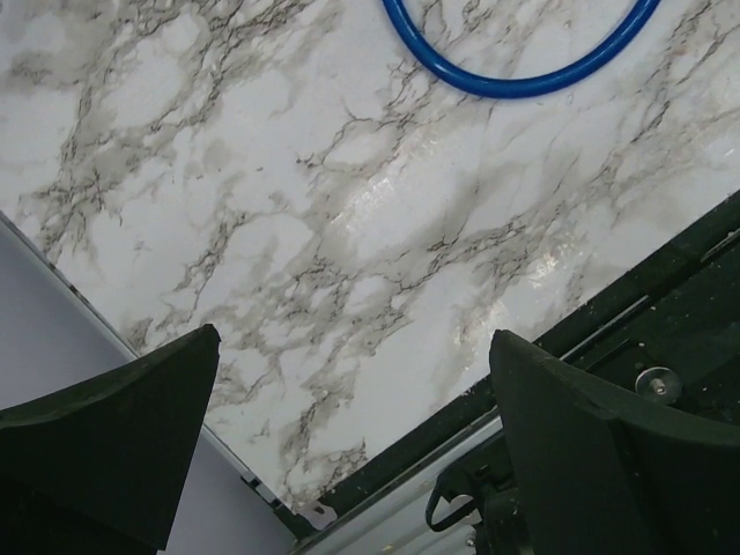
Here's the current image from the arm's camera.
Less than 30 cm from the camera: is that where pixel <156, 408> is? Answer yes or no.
yes

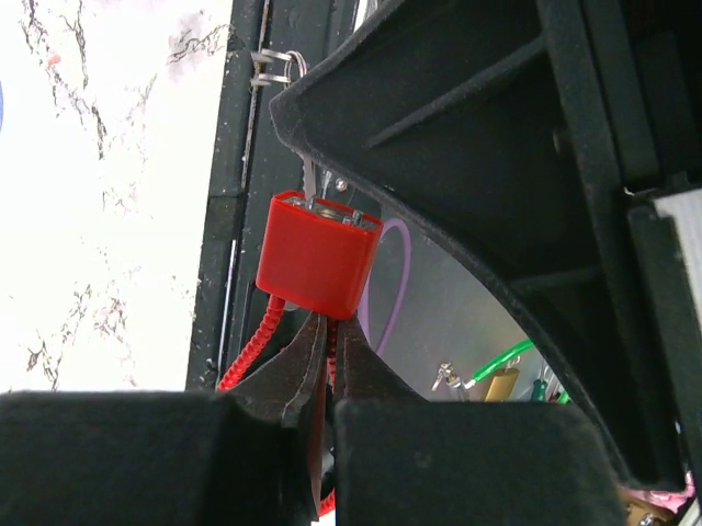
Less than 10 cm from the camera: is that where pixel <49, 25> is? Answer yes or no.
no

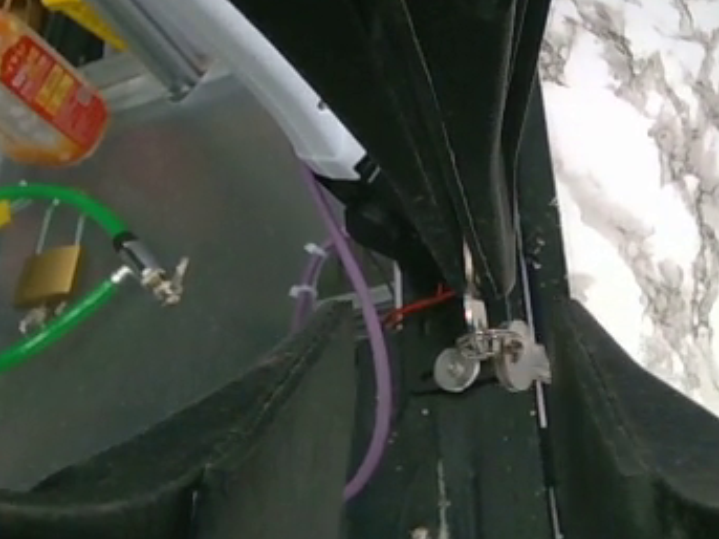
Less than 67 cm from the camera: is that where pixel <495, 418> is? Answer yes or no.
yes

